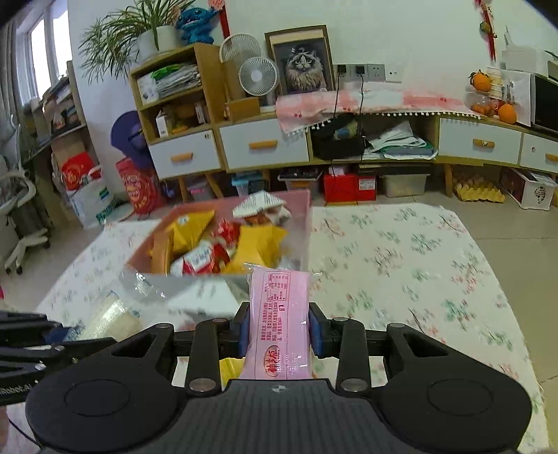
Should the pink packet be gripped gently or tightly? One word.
Gently
Of the surface at (456, 140) and the pink snack packet at pixel (281, 314), which has the smaller depth?
the pink snack packet at pixel (281, 314)
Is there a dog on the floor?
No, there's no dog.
How far does the camera sit from the floral tablecloth at pixel (401, 262)?
roughly 11.8 inches
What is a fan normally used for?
It moves air to keep people cool.
Farther one, the surface at (190, 56) or the surface at (187, 304)?
the surface at (190, 56)
Is the gap between the camera and the surface at (312, 120) smaller than 20 inches?
no
